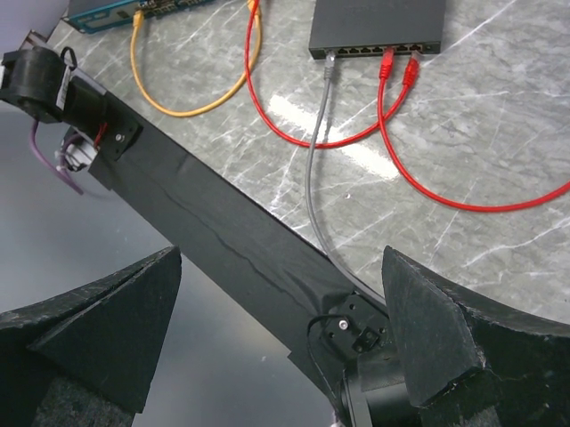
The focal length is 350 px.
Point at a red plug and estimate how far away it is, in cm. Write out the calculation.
Position in the image: (386, 66)
Edges: (384, 79), (390, 47)
Size in pixels = √((390 - 384)² + (79 - 47)²) = 33 px
True size ≈ 4.0 cm
Depth = focal length × true size / size in pixels = 350 × 4.0 / 33 = 42.4 cm
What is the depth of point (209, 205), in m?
0.487
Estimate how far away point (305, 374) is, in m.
0.406
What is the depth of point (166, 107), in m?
0.546
